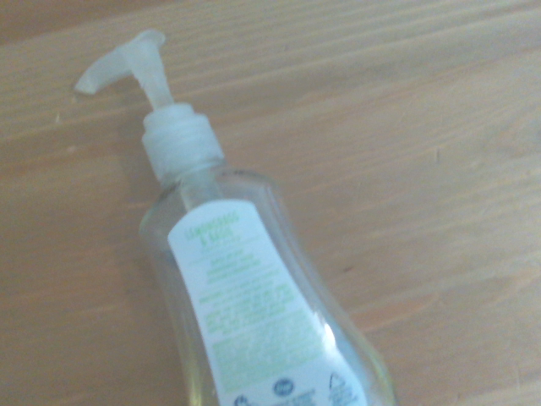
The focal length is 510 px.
At which pixel can you see the nozzle, and how far away, in m?

(127, 68), 0.214m

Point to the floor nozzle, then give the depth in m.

Not found.

